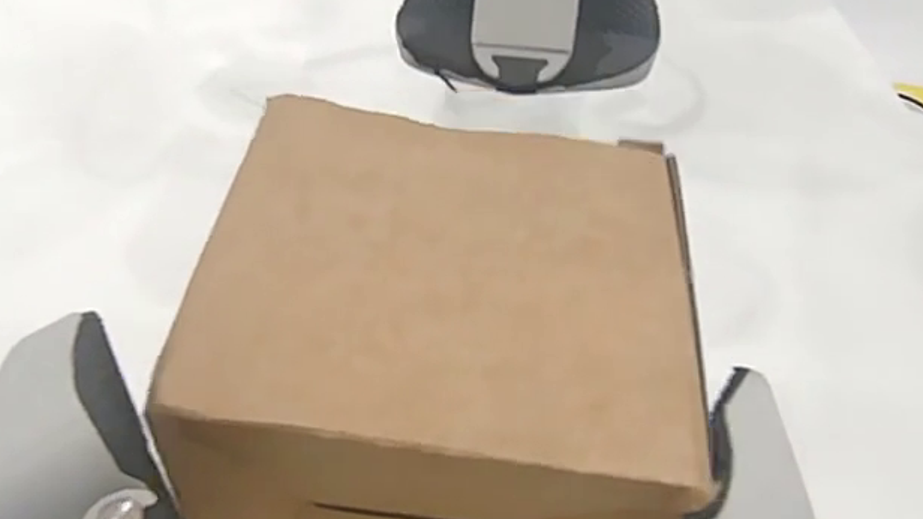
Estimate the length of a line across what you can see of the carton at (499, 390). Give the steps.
Physical size ≈ 7.6 cm
Opposite edges: (165, 343), (708, 420)
Apparent size = √((708 − 165)² + (420 − 343)²) = 548 px
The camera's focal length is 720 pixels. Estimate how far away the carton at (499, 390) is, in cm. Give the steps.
Distance from the camera = focal length × physical size / apparent size = 720 × 7.6 / 548 = 10.0 cm
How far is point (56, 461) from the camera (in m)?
0.09
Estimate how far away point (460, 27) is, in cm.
16.3
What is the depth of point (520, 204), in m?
0.12
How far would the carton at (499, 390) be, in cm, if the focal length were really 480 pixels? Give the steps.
Distance from the camera = focal length × physical size / apparent size = 480 × 7.6 / 548 = 6.7 cm
